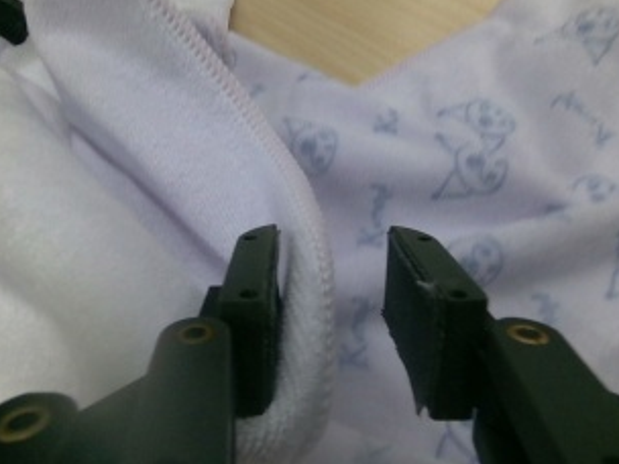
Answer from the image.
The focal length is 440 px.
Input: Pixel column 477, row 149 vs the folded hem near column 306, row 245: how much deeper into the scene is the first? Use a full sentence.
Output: The depth gap between the folded hem near column 306, row 245 and the farther pixel column 477, row 149 is 65 millimetres.
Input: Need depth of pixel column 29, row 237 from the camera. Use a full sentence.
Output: In camera coordinates, pixel column 29, row 237 has a depth of 131 millimetres.
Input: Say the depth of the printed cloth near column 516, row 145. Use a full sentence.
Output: The printed cloth near column 516, row 145 lies at roughly 172 millimetres from the camera.
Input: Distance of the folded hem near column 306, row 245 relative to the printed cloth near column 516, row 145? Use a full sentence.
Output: A string stretched from the printed cloth near column 516, row 145 to the folded hem near column 306, row 245 would measure 110 millimetres.
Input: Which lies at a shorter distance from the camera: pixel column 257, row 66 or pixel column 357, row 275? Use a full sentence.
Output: Depth-wise, of pixel column 257, row 66 and pixel column 357, row 275, the nearer is pixel column 357, row 275.
